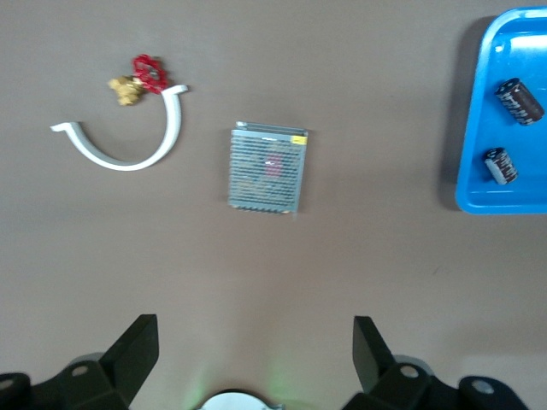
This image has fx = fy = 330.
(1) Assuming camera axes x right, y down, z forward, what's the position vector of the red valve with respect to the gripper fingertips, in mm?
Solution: [-152, -237, 257]
